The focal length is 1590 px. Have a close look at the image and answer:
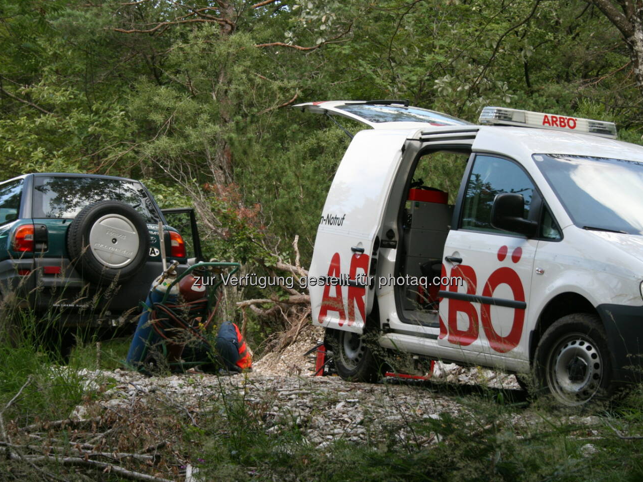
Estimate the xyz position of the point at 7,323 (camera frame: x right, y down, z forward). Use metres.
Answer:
(-2.27, 0.60, 11.54)

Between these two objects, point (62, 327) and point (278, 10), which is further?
point (278, 10)

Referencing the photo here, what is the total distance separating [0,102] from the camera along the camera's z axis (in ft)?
141

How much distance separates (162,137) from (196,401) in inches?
958

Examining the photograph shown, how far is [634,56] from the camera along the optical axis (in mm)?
16582

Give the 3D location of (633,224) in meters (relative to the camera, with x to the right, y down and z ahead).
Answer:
(2.02, -0.11, 10.25)

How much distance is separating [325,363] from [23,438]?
24.9 feet

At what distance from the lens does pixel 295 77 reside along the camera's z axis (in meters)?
36.0

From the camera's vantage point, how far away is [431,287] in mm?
13735

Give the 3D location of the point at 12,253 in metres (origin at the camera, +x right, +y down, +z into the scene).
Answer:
(-2.83, 0.11, 14.57)

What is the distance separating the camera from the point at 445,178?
2002 cm

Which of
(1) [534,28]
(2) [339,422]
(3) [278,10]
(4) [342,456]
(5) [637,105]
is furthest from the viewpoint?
(3) [278,10]

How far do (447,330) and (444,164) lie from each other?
338 inches

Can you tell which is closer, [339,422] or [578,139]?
[339,422]

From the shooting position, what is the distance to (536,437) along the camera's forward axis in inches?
257

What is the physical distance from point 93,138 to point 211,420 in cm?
3126

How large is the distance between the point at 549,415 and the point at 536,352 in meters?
2.66

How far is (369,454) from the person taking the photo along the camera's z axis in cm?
667

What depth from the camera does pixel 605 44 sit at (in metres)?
31.4

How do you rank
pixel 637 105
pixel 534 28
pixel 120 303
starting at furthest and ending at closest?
pixel 534 28 > pixel 637 105 > pixel 120 303

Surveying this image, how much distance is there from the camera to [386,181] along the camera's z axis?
13.6 m

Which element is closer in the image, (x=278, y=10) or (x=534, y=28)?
(x=534, y=28)

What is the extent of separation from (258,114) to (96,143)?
247 inches
